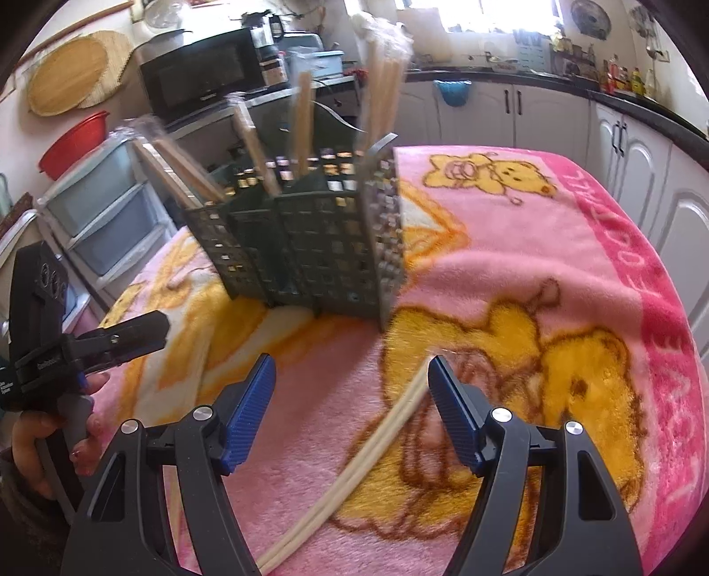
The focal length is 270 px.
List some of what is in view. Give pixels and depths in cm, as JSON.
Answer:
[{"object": "caddy", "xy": [319, 253], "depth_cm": 17.8}]

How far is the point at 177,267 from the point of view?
0.366 m

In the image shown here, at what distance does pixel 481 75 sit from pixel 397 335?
1.416 metres

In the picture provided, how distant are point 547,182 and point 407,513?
0.446 meters

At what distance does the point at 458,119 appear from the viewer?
1.137 meters

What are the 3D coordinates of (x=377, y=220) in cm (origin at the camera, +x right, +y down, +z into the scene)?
(1.5, -4.3, 15.9)

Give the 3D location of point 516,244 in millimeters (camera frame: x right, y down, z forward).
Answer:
(164, -47, 233)

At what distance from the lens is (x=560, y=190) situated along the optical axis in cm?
28.9

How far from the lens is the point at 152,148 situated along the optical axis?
162 mm

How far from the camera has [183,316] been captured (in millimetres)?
272

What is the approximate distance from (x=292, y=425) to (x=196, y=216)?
18.3 cm

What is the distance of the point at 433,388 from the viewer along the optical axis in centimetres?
10.5

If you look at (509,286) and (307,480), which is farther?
(509,286)

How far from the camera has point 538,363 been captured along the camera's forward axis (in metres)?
0.148

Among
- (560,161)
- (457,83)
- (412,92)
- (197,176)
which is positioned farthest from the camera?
(412,92)

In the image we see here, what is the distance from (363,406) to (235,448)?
10.7 centimetres

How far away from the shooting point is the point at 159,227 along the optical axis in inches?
27.51

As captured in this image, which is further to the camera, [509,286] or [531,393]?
[509,286]
